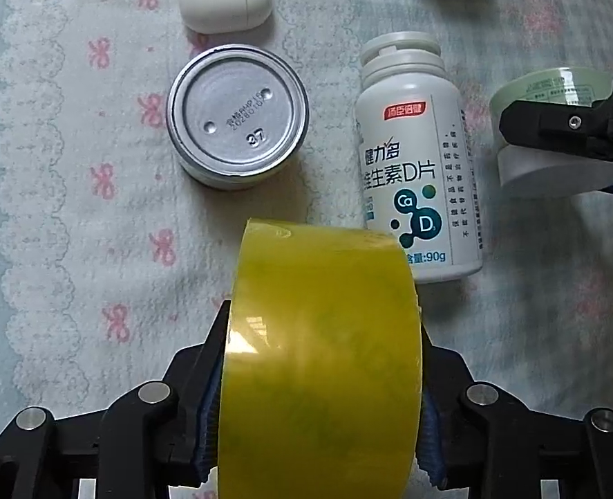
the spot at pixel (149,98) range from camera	17.2 cm.
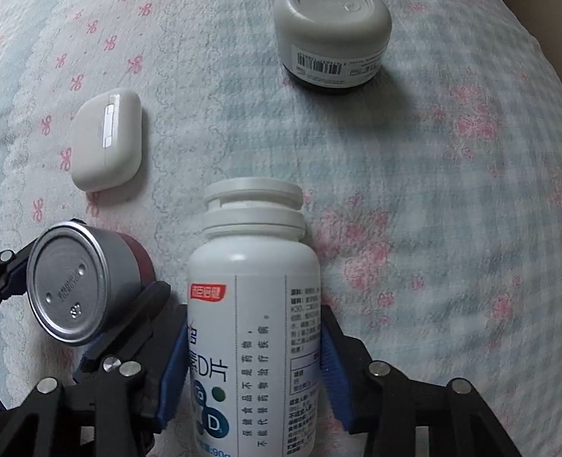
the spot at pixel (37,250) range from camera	9.3 cm.
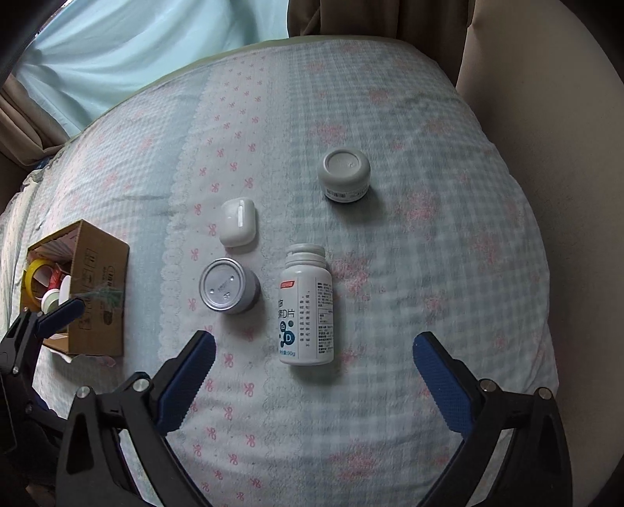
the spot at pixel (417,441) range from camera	17.8 cm.
